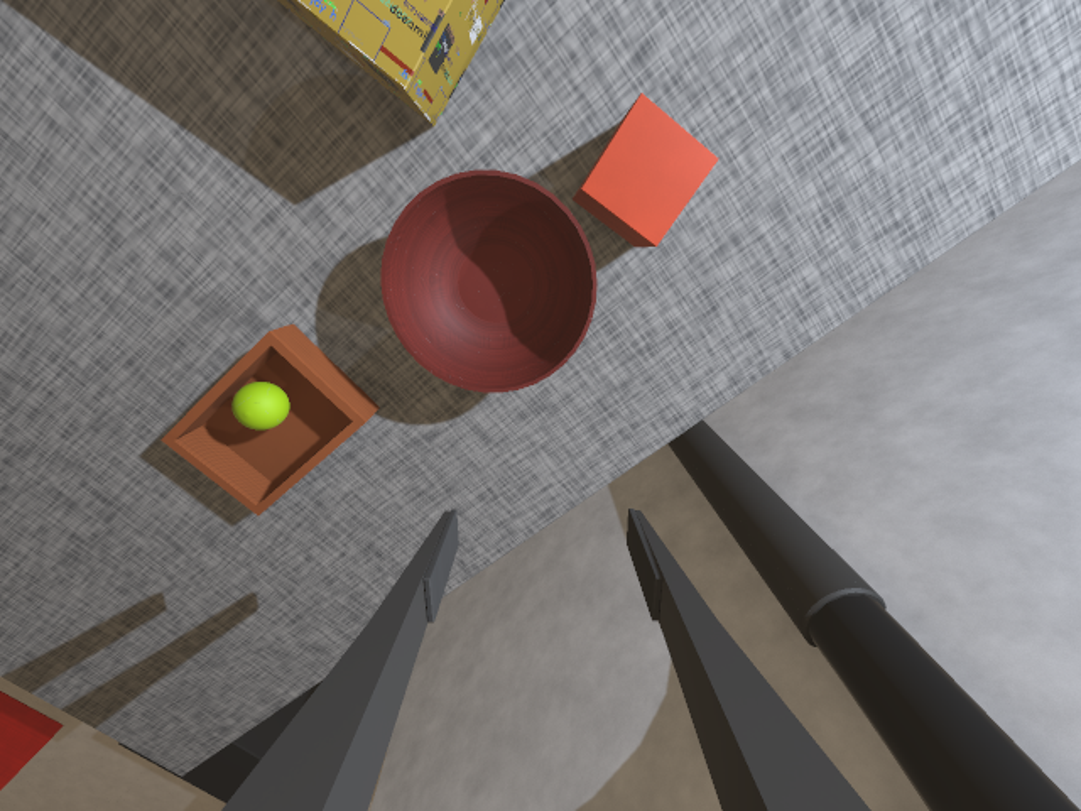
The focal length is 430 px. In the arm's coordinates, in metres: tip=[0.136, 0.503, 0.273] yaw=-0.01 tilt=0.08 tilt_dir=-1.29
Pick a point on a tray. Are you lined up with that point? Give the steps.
Tray: pixel (281, 446)
Going straight down, the gripper lands at: (535, 377)
Offset right in the image ≈ -0.232 m
Offset up in the image ≈ -0.060 m
Image right, in the arm's axes = (cos(yaw), sin(yaw)) = (cos(-0.01), sin(-0.01)) = (1.000, -0.010)
Image up, in the arm's axes = (-sin(yaw), cos(yaw)) = (0.010, 1.000)
Move = offset right × image right + offset up × image up = -0.232 × (1.000, -0.010) + (-0.060) × (0.010, 1.000) = (-0.233, -0.058) m
Target = tip + move = (0.136, 0.503) + (-0.233, -0.058) = (-0.097, 0.445) m
Distance to move = √((-0.233)² + (-0.058)²) = 0.240 m
Lined up (within 0.02 m)? 0.240 ≥ 0.02, so no
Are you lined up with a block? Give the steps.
Block: pixel (644, 174)
Going straight down, the gripper lands at: (535, 377)
Offset right in the image ≈ 0.069 m
Offset up in the image ≈ 0.149 m
Image right, in the arm's axes = (cos(yaw), sin(yaw)) = (cos(-0.01), sin(-0.01)) = (1.000, -0.010)
Image up, in the arm's axes = (-sin(yaw), cos(yaw)) = (0.010, 1.000)
Move = offset right × image right + offset up × image up = 0.069 × (1.000, -0.010) + 0.149 × (0.010, 1.000) = (0.070, 0.148) m
Target = tip + move = (0.136, 0.503) + (0.070, 0.148) = (0.206, 0.651) m
Distance to move = √(0.070² + 0.148²) = 0.164 m
Lined up (within 0.02 m)? 0.164 ≥ 0.02, so no
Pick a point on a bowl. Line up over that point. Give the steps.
Bowl: pixel (488, 281)
Going straight down, the gripper lands at: (535, 377)
Offset right in the image ≈ -0.037 m
Offset up in the image ≈ 0.082 m
Image right, in the arm's axes = (cos(yaw), sin(yaw)) = (cos(-0.01), sin(-0.01)) = (1.000, -0.010)
Image up, in the arm's axes = (-sin(yaw), cos(yaw)) = (0.010, 1.000)
Move = offset right × image right + offset up × image up = -0.037 × (1.000, -0.010) + 0.082 × (0.010, 1.000) = (-0.036, 0.082) m
Target = tip + move = (0.136, 0.503) + (-0.036, 0.082) = (0.100, 0.585) m
Distance to move = √((-0.036)² + 0.082²) = 0.090 m
Lined up before moving (within 0.02 m)? 0.090 ≥ 0.02, so no
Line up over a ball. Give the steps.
Ball: pixel (260, 406)
Going straight down, the gripper lands at: (535, 377)
Offset right in the image ≈ -0.217 m
Offset up in the image ≈ -0.008 m
Image right, in the arm's axes = (cos(yaw), sin(yaw)) = (cos(-0.01), sin(-0.01)) = (1.000, -0.010)
Image up, in the arm's axes = (-sin(yaw), cos(yaw)) = (0.010, 1.000)
Move = offset right × image right + offset up × image up = -0.217 × (1.000, -0.010) + (-0.008) × (0.010, 1.000) = (-0.217, -0.006) m
Target = tip + move = (0.136, 0.503) + (-0.217, -0.006) = (-0.081, 0.497) m
Distance to move = √((-0.217)² + (-0.006)²) = 0.217 m
Lined up before moving (within 0.02 m)? 0.217 ≥ 0.02, so no
